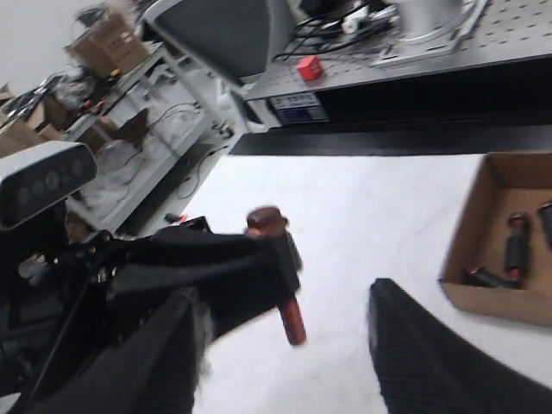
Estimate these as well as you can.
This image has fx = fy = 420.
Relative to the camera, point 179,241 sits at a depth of 217 mm.
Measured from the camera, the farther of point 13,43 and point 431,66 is point 13,43.
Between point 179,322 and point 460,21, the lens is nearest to point 179,322.
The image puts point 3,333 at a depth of 191 mm.
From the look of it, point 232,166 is 795 mm from the camera.
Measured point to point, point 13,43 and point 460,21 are 2989 mm apart.
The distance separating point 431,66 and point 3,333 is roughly 556 mm.
